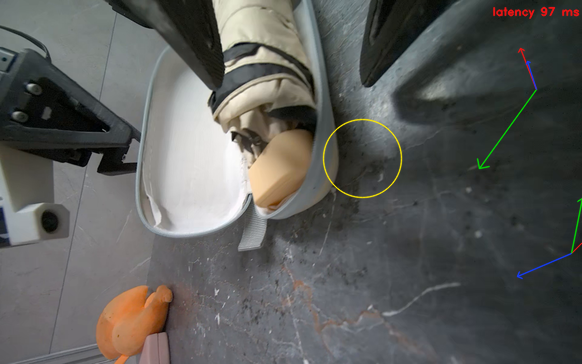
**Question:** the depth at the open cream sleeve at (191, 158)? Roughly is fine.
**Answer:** That's 19 centimetres.

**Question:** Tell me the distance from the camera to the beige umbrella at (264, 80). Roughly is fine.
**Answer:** Its depth is about 10 centimetres.

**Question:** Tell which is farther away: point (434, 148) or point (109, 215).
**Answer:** It would be point (109, 215).

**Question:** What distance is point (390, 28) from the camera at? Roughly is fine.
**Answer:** Estimated at 6 centimetres.

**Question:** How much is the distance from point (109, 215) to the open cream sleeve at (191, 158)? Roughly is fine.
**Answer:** It's about 60 centimetres.

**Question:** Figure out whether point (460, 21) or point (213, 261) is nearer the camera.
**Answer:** point (460, 21)

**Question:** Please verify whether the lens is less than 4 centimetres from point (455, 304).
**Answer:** No

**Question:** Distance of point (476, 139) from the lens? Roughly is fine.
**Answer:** Roughly 7 centimetres.

